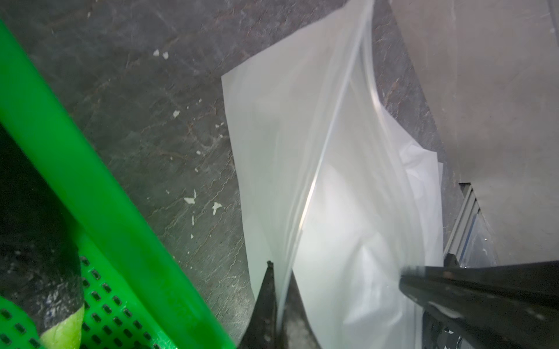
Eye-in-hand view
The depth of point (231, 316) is 186 mm.
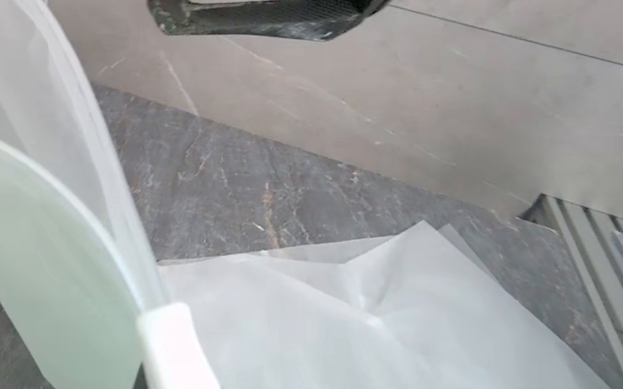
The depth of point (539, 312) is 565 mm.
